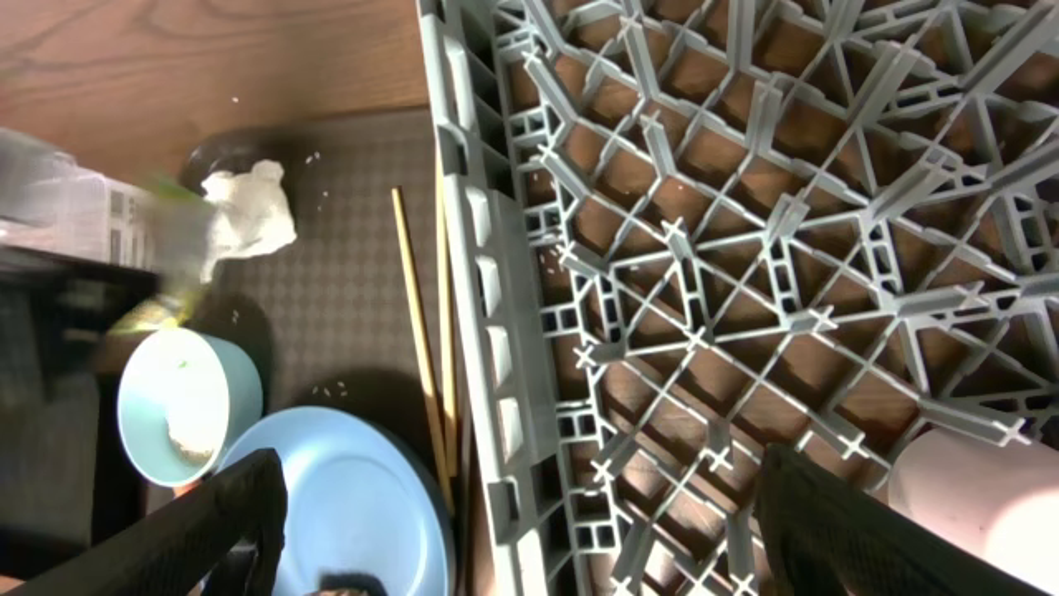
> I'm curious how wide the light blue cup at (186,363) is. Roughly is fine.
124 mm.
